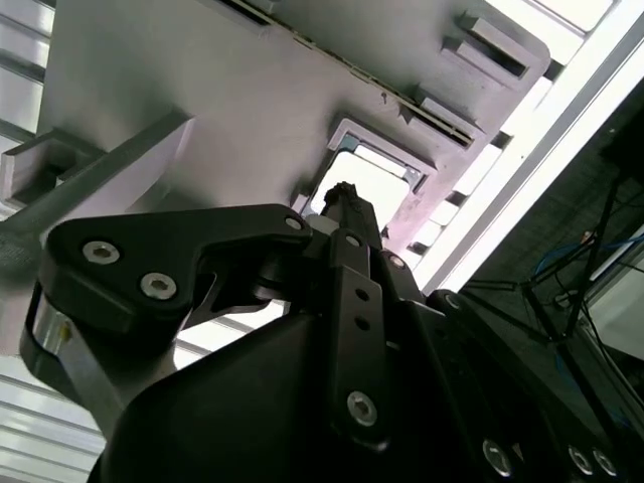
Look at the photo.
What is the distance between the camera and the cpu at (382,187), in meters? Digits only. 0.209
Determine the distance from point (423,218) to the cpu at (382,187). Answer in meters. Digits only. 0.041
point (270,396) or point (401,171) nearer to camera point (270,396)
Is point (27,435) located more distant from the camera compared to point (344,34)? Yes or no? Yes.
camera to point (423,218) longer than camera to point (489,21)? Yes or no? Yes.
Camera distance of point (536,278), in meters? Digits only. 1.120
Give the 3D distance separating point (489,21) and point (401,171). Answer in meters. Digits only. 0.077
